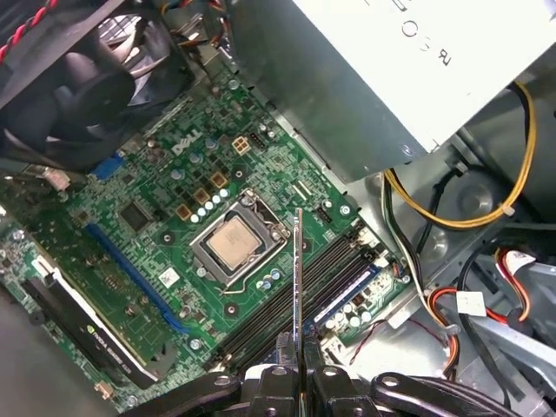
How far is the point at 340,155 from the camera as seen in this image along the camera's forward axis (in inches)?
9.12

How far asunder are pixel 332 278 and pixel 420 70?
0.563ft

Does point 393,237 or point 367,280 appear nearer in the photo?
point 367,280

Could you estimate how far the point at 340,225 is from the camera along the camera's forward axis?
0.272 metres

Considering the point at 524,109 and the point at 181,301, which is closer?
the point at 524,109

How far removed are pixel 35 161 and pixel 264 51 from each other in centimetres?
13.7

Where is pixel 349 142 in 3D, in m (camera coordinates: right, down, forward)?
(0.041, -0.041, 0.196)

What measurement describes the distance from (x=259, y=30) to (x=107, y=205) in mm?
176

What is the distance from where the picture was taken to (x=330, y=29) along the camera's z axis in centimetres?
13.0

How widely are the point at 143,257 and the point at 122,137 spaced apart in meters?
0.098

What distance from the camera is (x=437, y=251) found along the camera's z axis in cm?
28.3

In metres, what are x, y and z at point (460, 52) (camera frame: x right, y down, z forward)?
(0.070, -0.062, 0.130)

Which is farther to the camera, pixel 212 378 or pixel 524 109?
pixel 524 109

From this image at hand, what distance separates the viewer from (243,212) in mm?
265

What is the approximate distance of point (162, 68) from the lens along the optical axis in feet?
0.648

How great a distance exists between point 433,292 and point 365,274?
0.165 ft

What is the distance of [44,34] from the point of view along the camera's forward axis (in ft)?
0.409

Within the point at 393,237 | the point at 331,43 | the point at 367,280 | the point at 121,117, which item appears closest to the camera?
the point at 331,43

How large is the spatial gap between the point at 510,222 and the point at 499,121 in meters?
0.093

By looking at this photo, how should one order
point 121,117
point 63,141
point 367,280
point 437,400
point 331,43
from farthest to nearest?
point 367,280
point 121,117
point 63,141
point 331,43
point 437,400

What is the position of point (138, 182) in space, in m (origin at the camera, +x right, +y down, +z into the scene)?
(-0.108, -0.024, 0.269)

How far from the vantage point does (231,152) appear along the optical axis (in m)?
0.270

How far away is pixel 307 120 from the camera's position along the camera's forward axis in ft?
0.770
